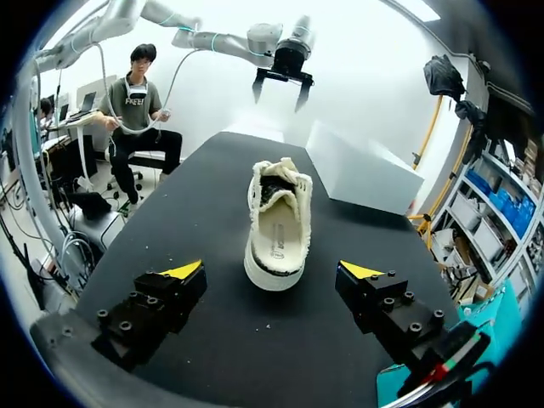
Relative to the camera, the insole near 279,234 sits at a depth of 24.8 centimetres.
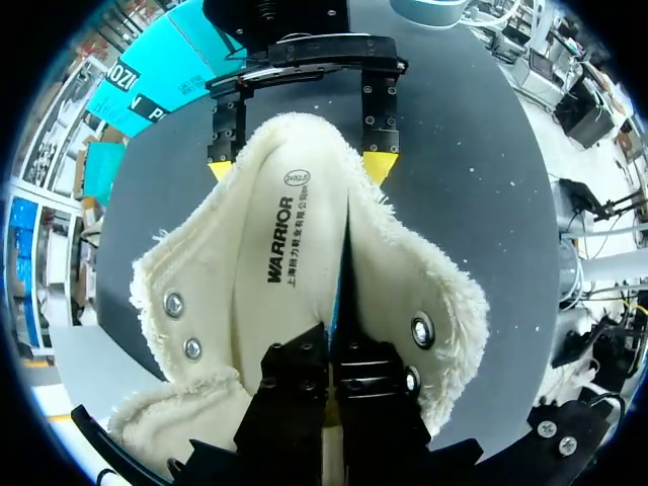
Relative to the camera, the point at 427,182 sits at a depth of 14.2 centimetres.
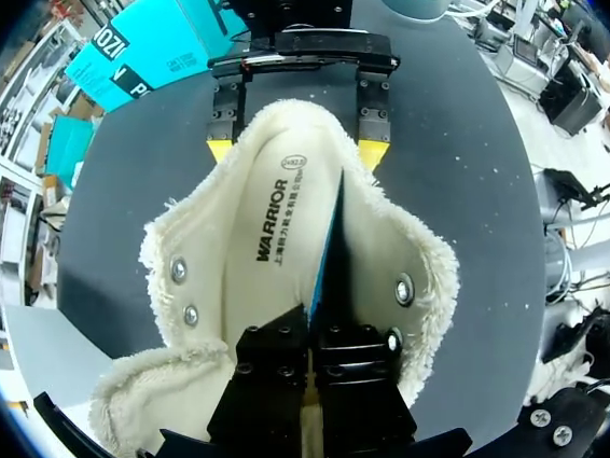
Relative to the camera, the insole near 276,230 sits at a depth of 12.6 centimetres.
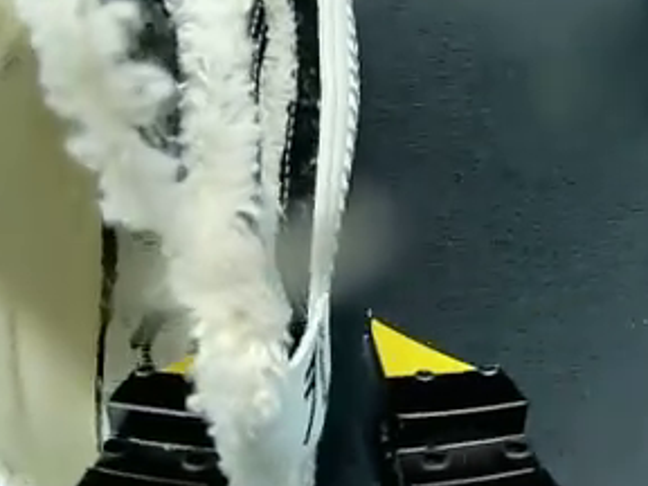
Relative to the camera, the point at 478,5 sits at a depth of 14.9 centimetres.
